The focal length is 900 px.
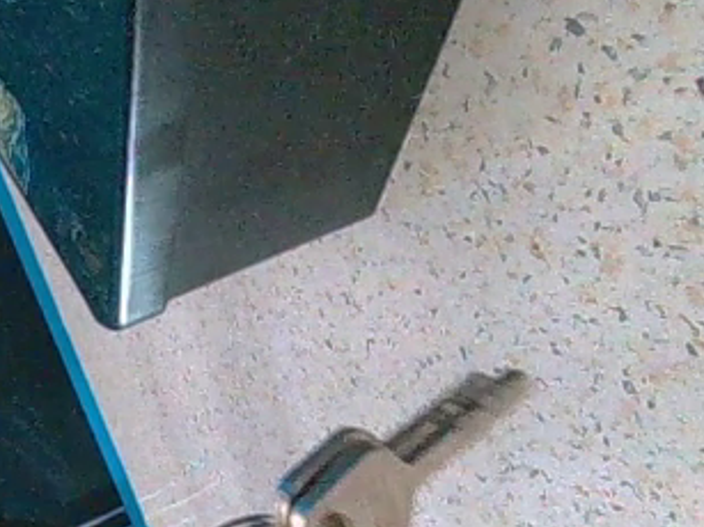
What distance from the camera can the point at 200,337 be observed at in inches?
16.47

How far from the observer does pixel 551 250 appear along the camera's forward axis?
21.6 cm

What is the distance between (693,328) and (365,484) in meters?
0.117

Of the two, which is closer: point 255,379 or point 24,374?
point 255,379

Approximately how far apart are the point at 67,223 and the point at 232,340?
0.172m

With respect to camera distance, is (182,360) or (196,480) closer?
(182,360)

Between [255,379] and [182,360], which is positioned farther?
[182,360]

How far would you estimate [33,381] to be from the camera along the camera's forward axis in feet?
2.374

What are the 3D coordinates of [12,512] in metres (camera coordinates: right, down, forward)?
(-0.282, 0.206, 0.701)

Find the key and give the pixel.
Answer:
(381,473)

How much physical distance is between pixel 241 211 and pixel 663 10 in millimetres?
97

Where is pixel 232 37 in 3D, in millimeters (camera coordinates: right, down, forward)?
(-22, -41, 171)

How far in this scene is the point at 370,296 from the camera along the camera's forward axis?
0.286m

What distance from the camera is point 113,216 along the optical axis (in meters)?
0.193

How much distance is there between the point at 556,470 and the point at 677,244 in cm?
7.8

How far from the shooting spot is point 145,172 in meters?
0.183

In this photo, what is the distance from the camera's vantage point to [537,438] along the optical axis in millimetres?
242

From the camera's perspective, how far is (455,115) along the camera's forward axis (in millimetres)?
227
